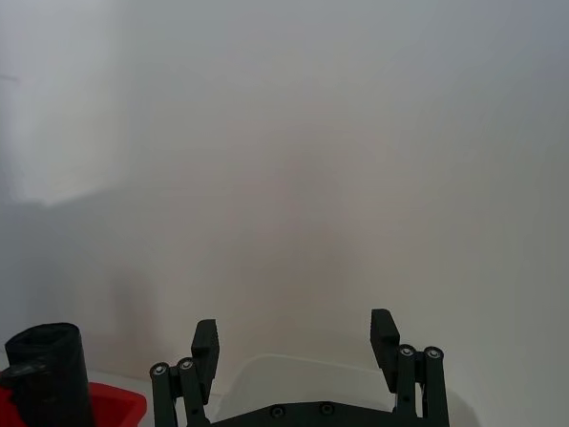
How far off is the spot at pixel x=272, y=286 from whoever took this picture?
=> 39.4 centimetres
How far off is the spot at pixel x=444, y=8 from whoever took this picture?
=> 29.3 centimetres
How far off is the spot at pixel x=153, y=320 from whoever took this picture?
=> 43.8 centimetres
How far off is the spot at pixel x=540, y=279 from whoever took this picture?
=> 33.6 centimetres
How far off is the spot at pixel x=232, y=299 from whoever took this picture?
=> 40.8 centimetres
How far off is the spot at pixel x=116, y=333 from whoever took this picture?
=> 45.4 centimetres
